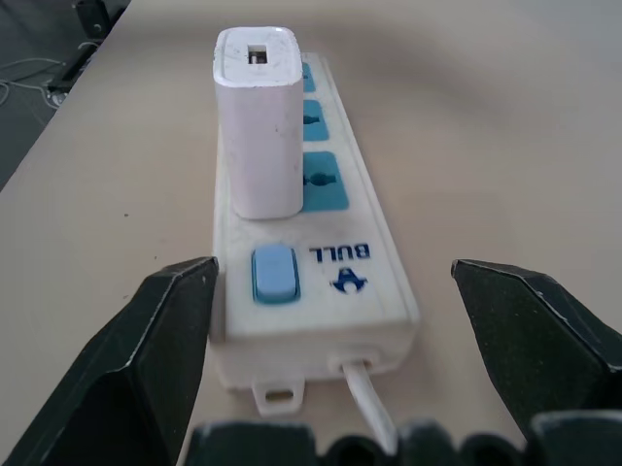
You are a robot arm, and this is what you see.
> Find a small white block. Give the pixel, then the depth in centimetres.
(259, 121), 10.0 centimeters
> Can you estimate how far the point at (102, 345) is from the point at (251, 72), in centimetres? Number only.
7.4
